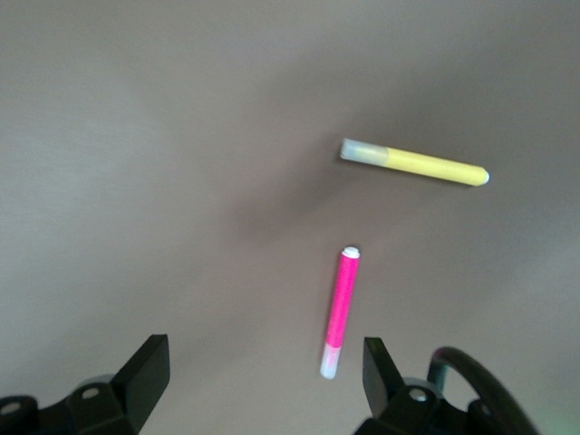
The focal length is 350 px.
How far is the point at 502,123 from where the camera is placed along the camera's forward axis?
0.296 metres

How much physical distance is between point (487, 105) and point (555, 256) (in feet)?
0.575

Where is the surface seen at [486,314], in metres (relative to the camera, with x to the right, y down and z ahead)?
(0.199, 0.098, 0.357)

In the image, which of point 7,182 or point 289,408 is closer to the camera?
point 7,182

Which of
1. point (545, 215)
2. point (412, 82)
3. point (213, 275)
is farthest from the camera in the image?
point (545, 215)

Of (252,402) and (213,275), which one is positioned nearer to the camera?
(213,275)

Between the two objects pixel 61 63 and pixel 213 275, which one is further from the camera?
pixel 213 275

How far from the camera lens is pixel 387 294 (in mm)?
332

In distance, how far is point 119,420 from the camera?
3.42 inches

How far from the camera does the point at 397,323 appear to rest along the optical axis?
1.129ft

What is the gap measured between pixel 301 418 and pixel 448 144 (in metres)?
0.304

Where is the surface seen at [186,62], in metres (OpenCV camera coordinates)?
(-0.075, -0.111, 0.248)

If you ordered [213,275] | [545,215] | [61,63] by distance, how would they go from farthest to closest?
[545,215] > [213,275] > [61,63]

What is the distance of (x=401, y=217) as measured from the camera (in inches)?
12.20

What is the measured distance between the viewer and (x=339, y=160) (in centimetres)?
28.6

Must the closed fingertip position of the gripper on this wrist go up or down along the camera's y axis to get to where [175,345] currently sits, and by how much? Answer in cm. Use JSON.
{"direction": "down", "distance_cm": 5.5}

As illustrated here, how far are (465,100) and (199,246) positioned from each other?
250 millimetres

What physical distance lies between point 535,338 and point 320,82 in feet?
1.165

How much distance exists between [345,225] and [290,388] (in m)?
0.177

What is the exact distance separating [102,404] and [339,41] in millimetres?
260

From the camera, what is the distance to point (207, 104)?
0.258m

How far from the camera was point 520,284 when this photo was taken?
352 millimetres

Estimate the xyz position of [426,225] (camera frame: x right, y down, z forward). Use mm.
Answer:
(121, 6, 315)

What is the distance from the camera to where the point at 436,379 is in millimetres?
203

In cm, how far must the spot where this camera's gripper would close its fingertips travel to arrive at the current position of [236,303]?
15.3

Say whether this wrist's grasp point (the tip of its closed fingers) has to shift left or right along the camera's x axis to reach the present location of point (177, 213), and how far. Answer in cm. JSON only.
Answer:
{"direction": "left", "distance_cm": 8.1}

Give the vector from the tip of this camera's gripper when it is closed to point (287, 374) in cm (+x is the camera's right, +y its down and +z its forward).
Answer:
(0.6, 9.3, 17.9)
